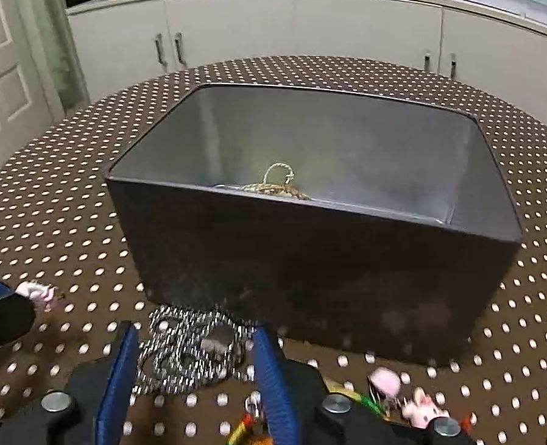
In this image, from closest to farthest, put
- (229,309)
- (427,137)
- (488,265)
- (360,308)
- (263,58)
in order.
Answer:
(488,265)
(360,308)
(229,309)
(427,137)
(263,58)

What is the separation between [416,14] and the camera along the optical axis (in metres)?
0.764

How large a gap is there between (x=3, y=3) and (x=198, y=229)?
2.213m

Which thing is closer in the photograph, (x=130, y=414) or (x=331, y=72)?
(x=130, y=414)

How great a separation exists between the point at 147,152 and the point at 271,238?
0.224 ft

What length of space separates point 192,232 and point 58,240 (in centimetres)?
12.0

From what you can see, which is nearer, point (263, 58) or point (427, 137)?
point (427, 137)

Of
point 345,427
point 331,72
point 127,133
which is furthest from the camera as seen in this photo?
point 331,72

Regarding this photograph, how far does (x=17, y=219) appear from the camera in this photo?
210 millimetres

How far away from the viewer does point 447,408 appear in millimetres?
122

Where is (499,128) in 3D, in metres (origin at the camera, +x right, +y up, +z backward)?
(0.219, 0.088, -0.302)

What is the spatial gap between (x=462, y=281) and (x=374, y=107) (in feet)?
0.318

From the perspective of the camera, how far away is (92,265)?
17.8cm

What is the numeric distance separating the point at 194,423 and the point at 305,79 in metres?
0.348

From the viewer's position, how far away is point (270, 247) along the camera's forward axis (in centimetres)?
11.8

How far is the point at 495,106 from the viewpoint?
0.341 meters

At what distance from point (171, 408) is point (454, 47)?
0.962 metres

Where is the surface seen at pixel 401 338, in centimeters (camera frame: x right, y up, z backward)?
(4.9, -4.2, -13.0)

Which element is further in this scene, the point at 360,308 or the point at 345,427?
the point at 360,308

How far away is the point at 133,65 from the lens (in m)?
1.079

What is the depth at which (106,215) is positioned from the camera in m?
0.210

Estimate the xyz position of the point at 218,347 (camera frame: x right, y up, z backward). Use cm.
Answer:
(-2.0, -4.8, -13.9)

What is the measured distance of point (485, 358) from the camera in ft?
0.447
